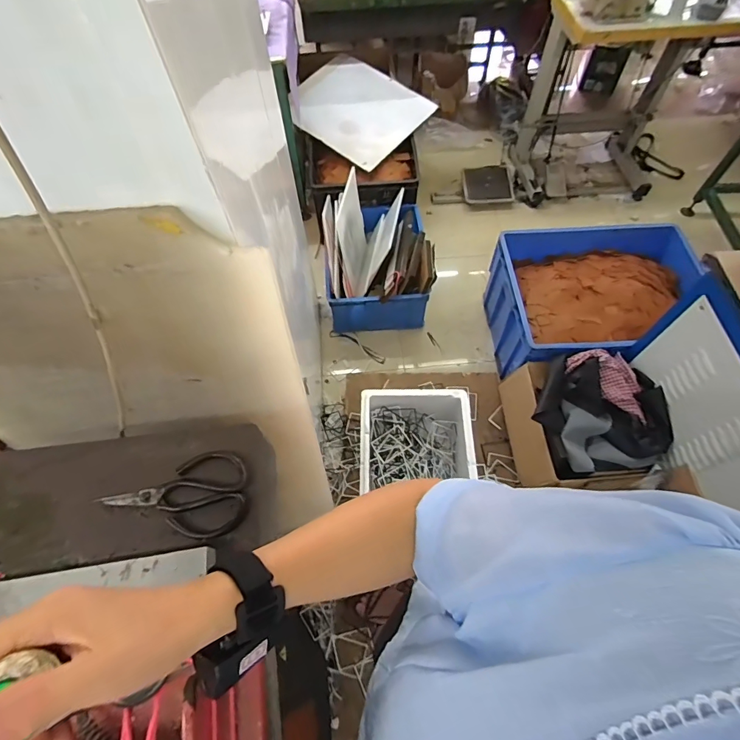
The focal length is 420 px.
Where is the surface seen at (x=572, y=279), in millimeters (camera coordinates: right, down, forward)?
(756, -340, 1558)

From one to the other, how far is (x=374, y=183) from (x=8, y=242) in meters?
1.462

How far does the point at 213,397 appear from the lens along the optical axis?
2.663 ft

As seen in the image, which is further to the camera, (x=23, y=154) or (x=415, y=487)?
(x=23, y=154)

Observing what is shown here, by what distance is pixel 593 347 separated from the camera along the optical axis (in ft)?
4.506

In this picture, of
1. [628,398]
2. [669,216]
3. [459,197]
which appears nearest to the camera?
[628,398]

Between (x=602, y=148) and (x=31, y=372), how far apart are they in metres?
2.697

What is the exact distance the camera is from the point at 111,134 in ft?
1.423

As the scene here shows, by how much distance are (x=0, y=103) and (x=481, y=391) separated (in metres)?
1.406

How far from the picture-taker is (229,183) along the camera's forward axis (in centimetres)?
148.8

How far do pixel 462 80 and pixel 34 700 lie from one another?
9.098 feet

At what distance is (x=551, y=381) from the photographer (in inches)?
52.93

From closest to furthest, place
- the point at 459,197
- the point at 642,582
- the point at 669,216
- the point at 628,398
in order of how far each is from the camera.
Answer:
the point at 642,582 < the point at 628,398 < the point at 459,197 < the point at 669,216

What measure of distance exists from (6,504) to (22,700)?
0.431 metres

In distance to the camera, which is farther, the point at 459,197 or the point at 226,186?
the point at 459,197

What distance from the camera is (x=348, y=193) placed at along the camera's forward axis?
1.587 meters

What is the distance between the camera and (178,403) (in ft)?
2.669

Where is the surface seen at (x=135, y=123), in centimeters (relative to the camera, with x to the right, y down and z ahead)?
(-23.8, -25.1, 42.4)

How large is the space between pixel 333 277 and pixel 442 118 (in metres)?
1.445

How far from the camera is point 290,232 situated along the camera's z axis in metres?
1.609

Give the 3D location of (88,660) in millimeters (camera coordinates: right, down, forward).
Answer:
(-141, 145, 209)

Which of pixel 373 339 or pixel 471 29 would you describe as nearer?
pixel 373 339

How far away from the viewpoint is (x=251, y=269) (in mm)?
585
